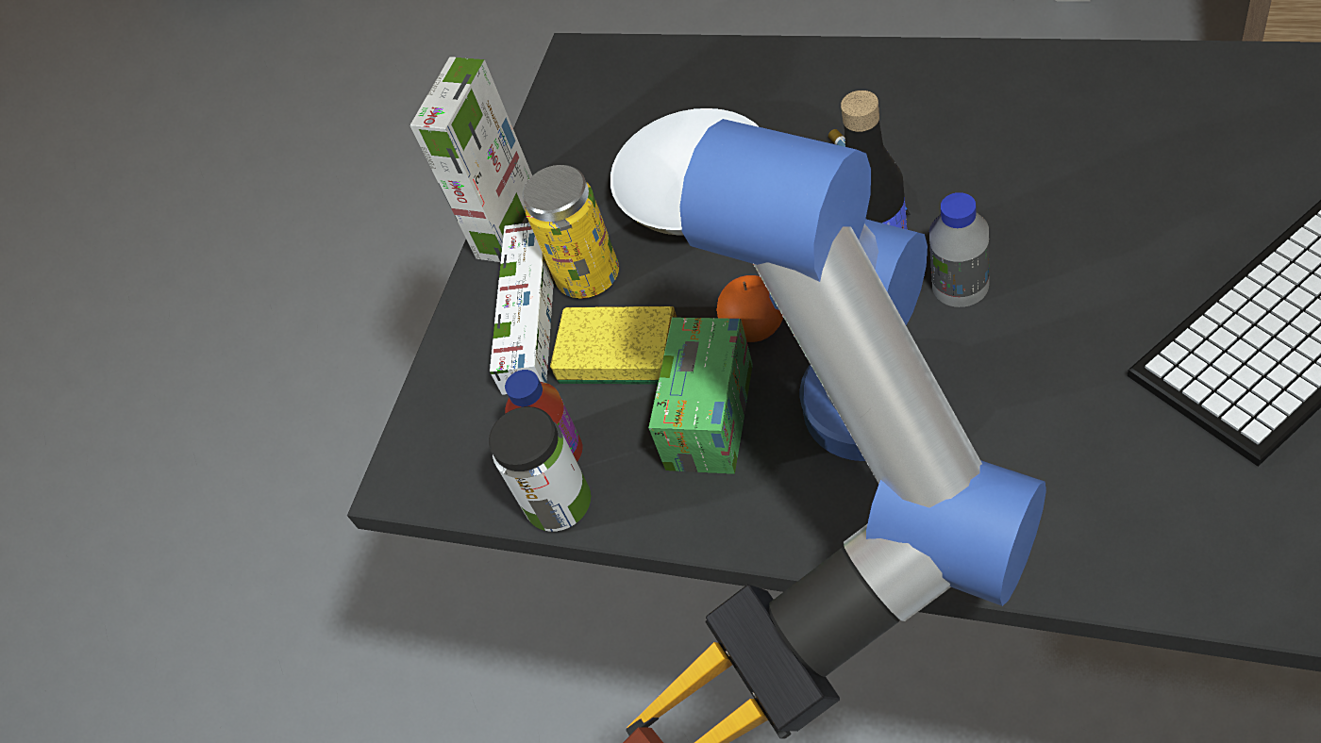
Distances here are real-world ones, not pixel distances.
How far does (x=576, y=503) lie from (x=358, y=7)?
8.180 ft

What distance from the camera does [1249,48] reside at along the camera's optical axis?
4.272 feet

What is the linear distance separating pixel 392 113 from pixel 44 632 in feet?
4.450

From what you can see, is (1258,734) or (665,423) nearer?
(665,423)

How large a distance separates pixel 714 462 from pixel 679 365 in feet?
0.297

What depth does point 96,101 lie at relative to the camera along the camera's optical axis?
3.274 meters

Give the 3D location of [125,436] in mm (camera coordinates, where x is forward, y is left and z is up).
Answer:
(2598, 1080, -131)

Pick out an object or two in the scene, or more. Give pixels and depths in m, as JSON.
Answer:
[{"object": "sponge", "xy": [611, 344], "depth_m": 1.215}, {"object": "box", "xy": [474, 154], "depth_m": 1.241}]

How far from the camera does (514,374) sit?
1.112 meters

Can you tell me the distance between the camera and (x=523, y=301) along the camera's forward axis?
4.112 feet

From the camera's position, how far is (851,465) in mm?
1120

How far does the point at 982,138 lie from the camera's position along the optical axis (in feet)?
4.287

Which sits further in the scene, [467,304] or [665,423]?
[467,304]

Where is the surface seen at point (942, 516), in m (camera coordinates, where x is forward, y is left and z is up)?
(0.834, -0.183, -0.094)

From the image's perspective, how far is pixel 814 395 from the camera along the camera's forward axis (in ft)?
3.699

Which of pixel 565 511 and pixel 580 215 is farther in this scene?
pixel 580 215

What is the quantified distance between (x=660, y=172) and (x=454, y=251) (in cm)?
141.7

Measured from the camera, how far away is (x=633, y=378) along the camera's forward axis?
3.971ft
